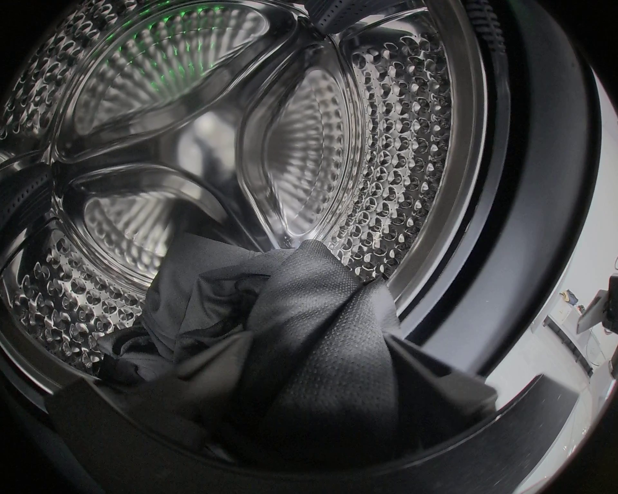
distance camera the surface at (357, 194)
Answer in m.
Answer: 0.290 metres
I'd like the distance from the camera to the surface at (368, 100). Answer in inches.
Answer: 8.0 inches
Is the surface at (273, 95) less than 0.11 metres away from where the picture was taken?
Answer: No
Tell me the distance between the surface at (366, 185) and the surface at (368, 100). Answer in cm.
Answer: 14.4 centimetres
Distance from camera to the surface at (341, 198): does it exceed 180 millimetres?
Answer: Yes
